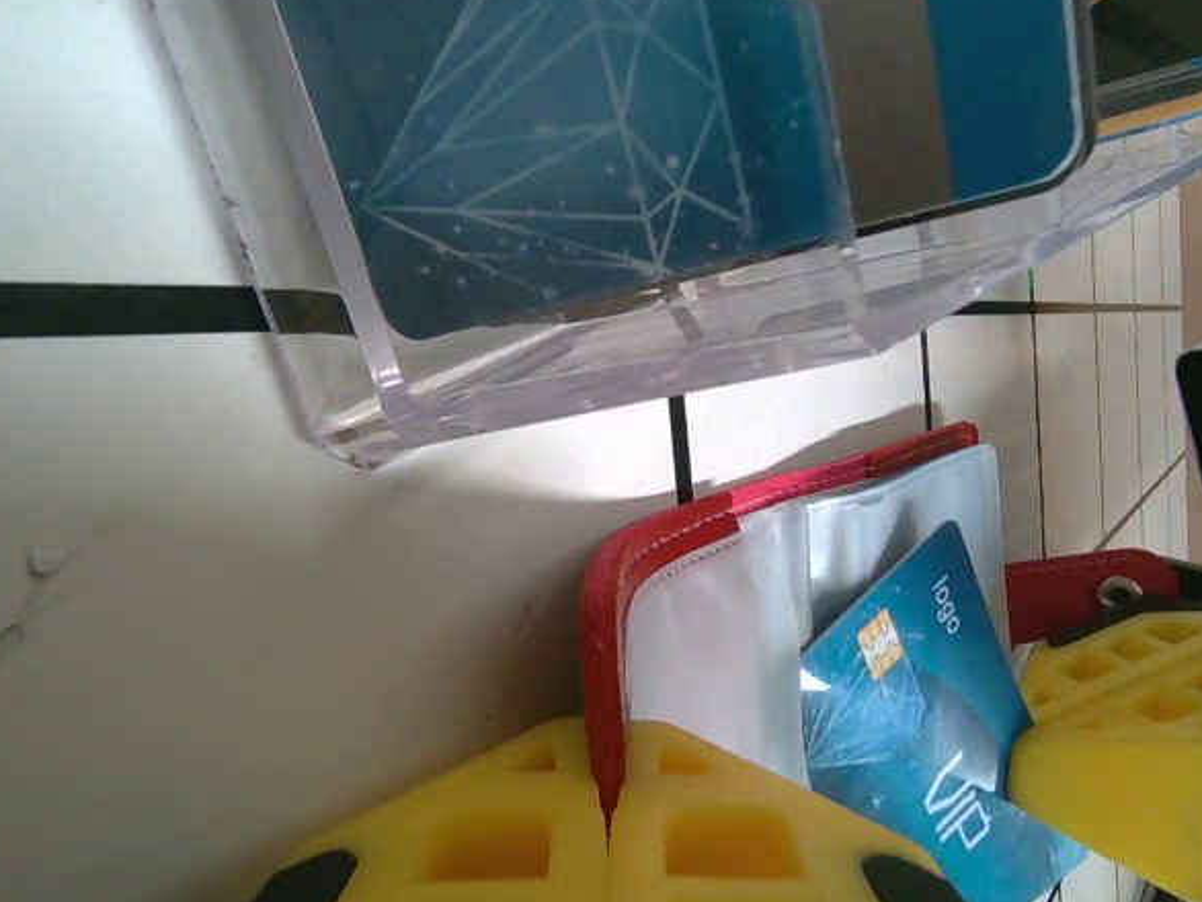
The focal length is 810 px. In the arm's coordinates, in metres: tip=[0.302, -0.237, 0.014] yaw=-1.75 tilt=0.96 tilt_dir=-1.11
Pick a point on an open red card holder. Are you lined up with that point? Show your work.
Open red card holder: at (597, 628)
Going straight down, the gripper lands at: (558, 750)
Error right in the image ≈ -0.005 m (measured parallel to the ground, though from here the point appears right of the landing spot)
Error up in the image ≈ 0.016 m
Image right, in the arm's axes = (cos(yaw), sin(yaw)) = (cos(-1.75), sin(-1.75)) = (-0.178, -0.984)
Image up, in the arm's axes = (-sin(yaw), cos(yaw)) = (0.984, -0.178)
Move = error right × image right + error up × image up = -0.005 × (-0.178, -0.984) + 0.016 × (0.984, -0.178) = (0.017, 0.002) m
Goal = tip + move = (0.302, -0.237) + (0.017, 0.002) = (0.319, -0.235) m
Length of the move = √(0.017² + 0.002²) = 0.017 m
Lined up (within 0.02 m)? 0.017 < 0.02, so yes
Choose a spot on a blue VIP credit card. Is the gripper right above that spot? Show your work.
Blue VIP credit card: at (940, 759)
Going straight down, the gripper lands at: (558, 750)
Error right in the image ≈ 0.086 m
Error up in the image ≈ -0.018 m
Image right, in the arm's axes = (cos(yaw), sin(yaw)) = (cos(-1.75), sin(-1.75)) = (-0.178, -0.984)
Image up, in the arm's axes = (-sin(yaw), cos(yaw)) = (0.984, -0.178)
Move = error right × image right + error up × image up = 0.086 × (-0.178, -0.984) + (-0.018) × (0.984, -0.178) = (-0.033, -0.081) m
Goal = tip + move = (0.302, -0.237) + (-0.033, -0.081) = (0.269, -0.318) m
Length of the move = √((-0.033)² + (-0.081)²) = 0.087 m
Lined up (within 0.02 m)? 0.087 ≥ 0.02, so no
